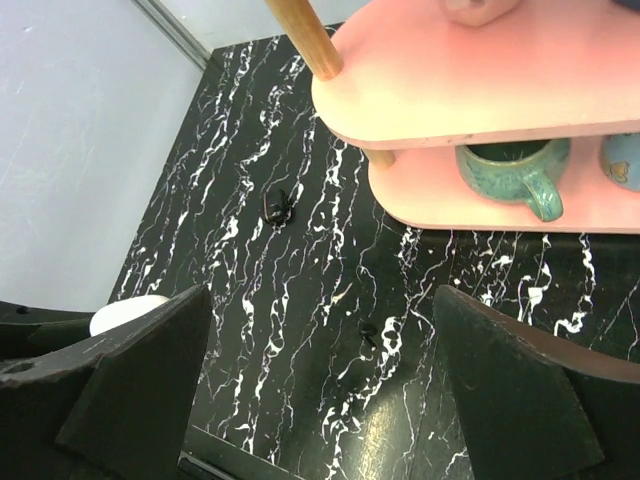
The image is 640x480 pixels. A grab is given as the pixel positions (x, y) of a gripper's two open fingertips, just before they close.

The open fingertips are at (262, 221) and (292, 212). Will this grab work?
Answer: Yes

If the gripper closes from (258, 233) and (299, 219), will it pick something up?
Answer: No

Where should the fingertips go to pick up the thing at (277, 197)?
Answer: [[254, 220], [300, 196]]

